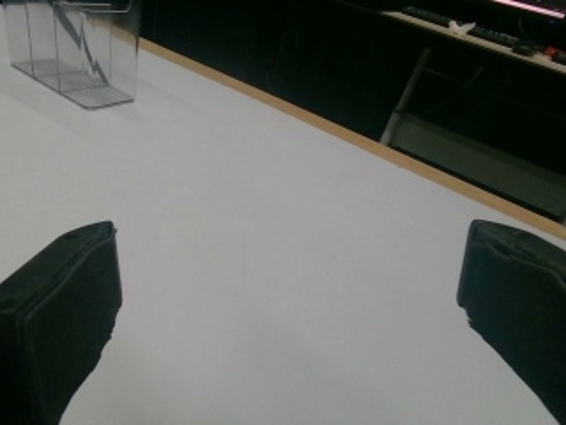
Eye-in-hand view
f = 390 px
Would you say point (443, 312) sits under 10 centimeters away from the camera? No
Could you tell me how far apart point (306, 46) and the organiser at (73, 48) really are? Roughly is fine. 140 centimeters
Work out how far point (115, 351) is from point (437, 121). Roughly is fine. 169 centimeters
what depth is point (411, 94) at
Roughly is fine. 162 centimeters
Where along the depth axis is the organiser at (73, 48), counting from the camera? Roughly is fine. 32 centimeters
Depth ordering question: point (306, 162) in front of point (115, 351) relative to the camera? No
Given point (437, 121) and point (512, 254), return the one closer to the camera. Point (512, 254)
